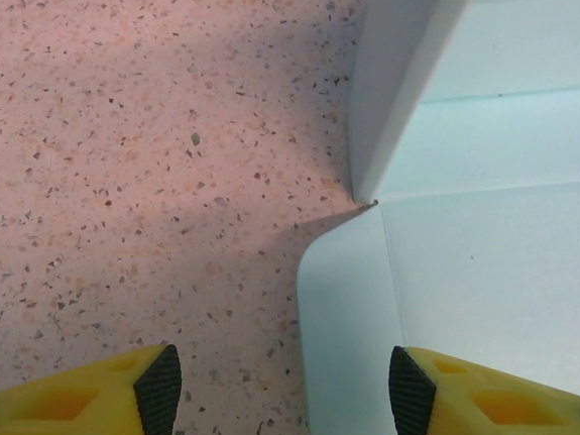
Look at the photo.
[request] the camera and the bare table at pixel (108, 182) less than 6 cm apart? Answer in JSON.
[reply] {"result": false}
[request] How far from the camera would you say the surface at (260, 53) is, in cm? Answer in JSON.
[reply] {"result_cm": 16.6}
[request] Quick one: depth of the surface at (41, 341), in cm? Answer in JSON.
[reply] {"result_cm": 13.0}
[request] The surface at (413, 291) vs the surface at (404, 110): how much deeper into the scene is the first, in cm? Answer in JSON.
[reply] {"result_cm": 3.3}
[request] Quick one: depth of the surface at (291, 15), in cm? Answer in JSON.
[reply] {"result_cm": 17.2}
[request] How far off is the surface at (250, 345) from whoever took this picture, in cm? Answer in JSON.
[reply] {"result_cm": 12.9}
